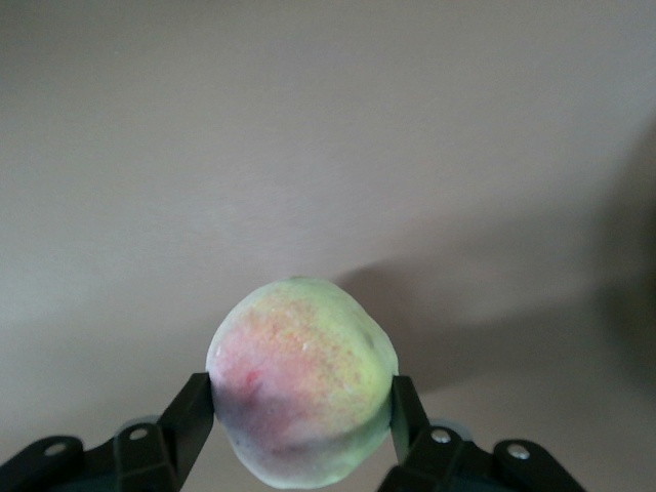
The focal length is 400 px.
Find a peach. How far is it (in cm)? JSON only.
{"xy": [301, 364], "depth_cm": 13.1}
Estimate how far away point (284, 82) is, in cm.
24.1
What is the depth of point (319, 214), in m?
0.243
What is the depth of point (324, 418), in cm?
12.9
